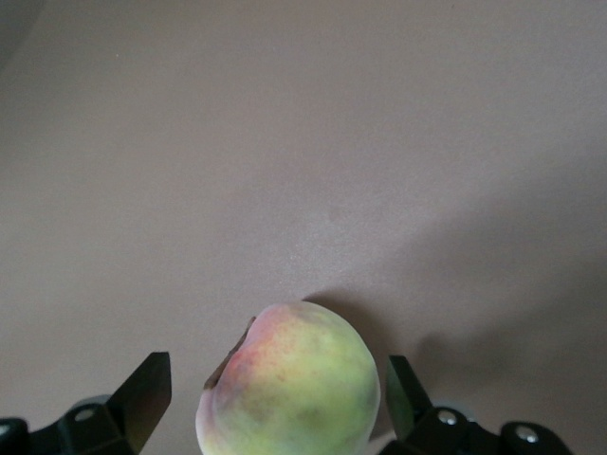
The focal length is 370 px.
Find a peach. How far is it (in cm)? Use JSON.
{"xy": [294, 391], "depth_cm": 13.4}
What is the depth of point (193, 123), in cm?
23.3
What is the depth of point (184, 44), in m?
0.238
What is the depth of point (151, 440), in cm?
23.7
